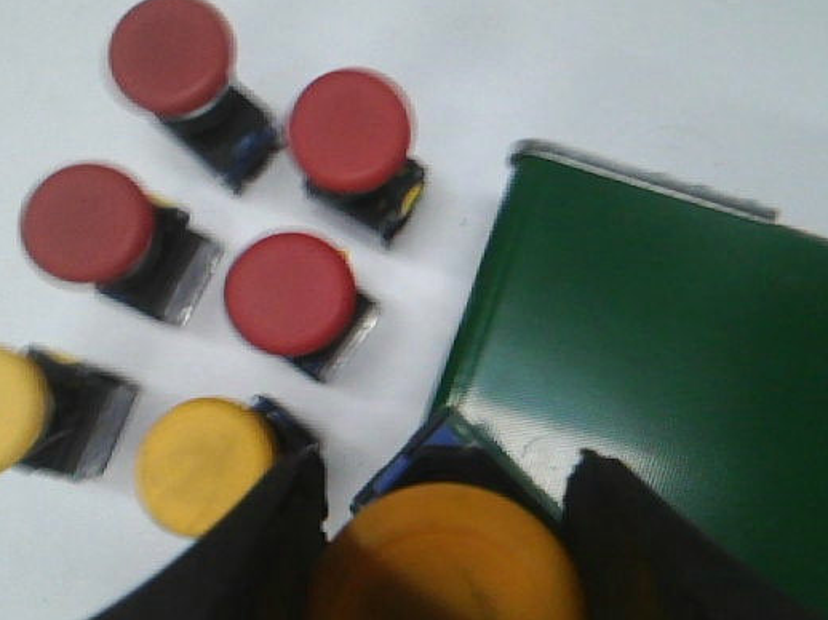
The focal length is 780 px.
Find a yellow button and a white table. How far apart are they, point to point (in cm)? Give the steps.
Yellow button: at (446, 609), depth: about 10.3 cm
White table: at (766, 95), depth: about 31.5 cm
Difference in the image plane: about 18.2 cm
Depth difference = 31.5 - 10.3 = 21.2 cm
Distance = sqrt(difference in the image plane^2 + depth difference^2) = sqrt(18.2^2 + 21.2^2) = 27.9 cm
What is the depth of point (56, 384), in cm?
24.3
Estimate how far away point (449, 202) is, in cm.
30.8
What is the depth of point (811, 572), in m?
0.219
